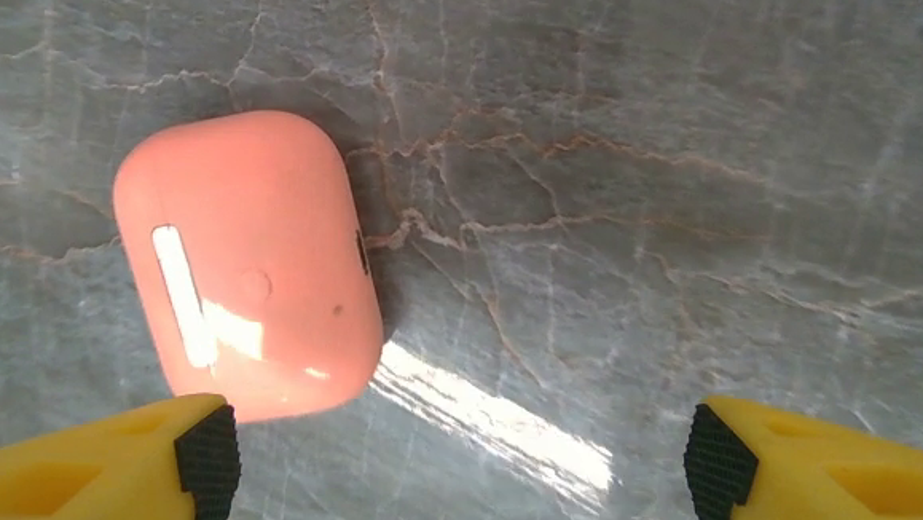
Q1. Teleop here, how wide is the closed coral-pink case so I can set the jaws, in cm?
A1. The closed coral-pink case measures 4 centimetres across.

Q2. What's the z-distance of the closed coral-pink case from the camera, in cm?
A2. Seen from the camera, the closed coral-pink case lies at a depth of 11 centimetres.

